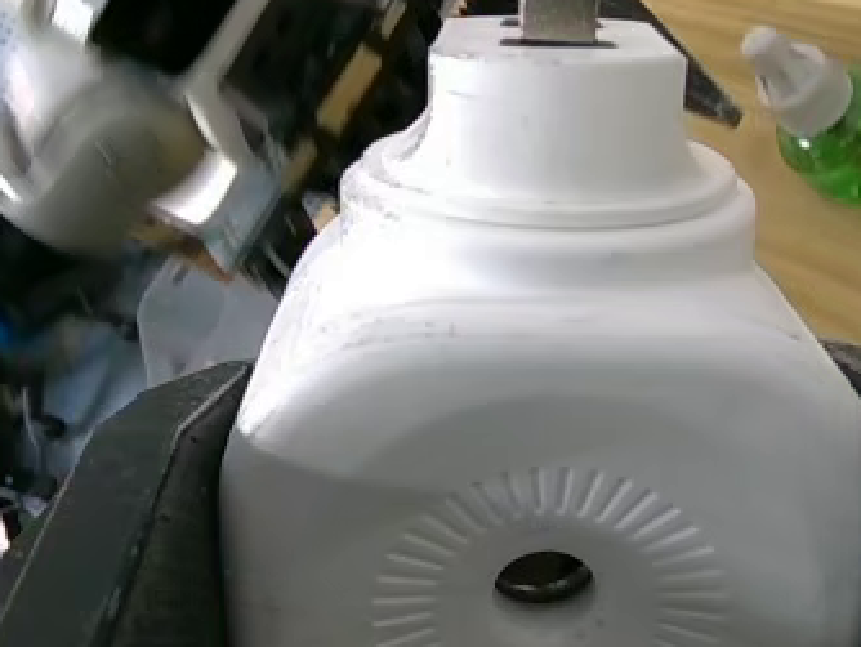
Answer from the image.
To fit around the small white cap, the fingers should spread 2.7 centimeters.
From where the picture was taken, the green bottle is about 35.7 centimeters away.
